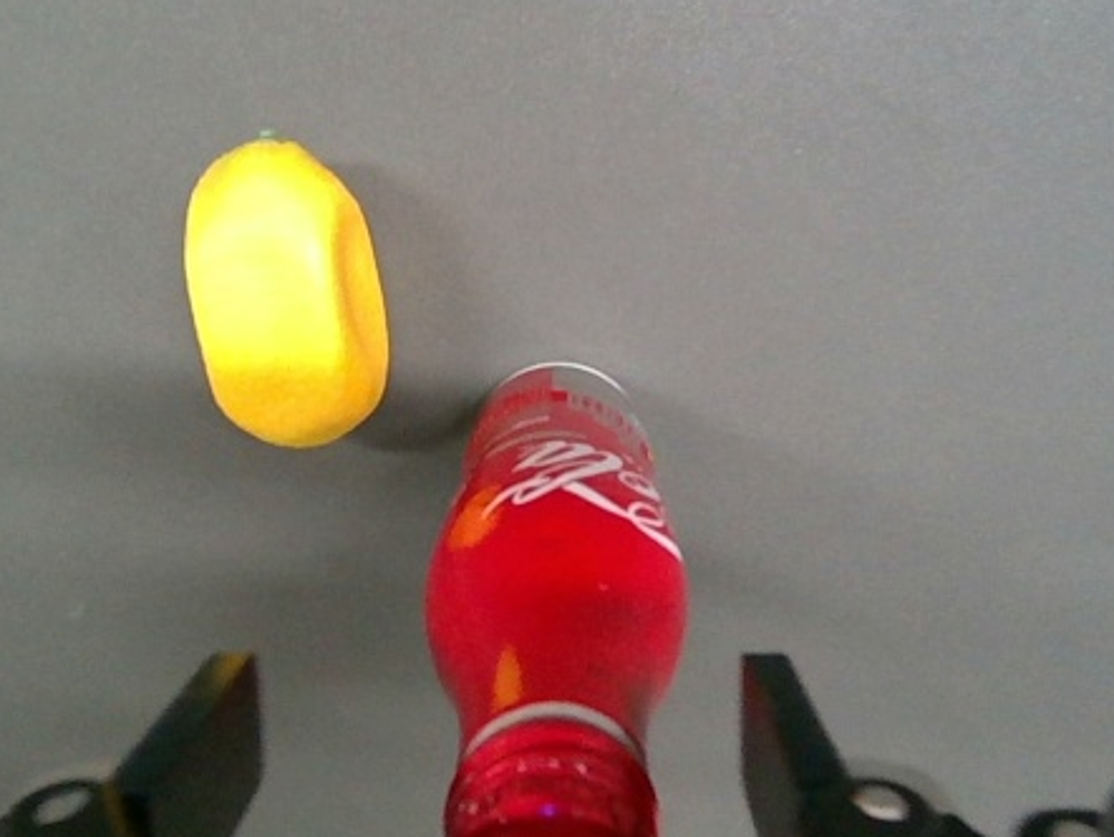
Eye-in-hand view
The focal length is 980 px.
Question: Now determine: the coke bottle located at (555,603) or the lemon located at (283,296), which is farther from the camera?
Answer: The lemon is deeper.

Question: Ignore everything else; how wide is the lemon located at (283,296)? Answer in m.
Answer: Probably around 0.047 m.

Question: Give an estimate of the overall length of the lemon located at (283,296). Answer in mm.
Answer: Estimated 79 mm.

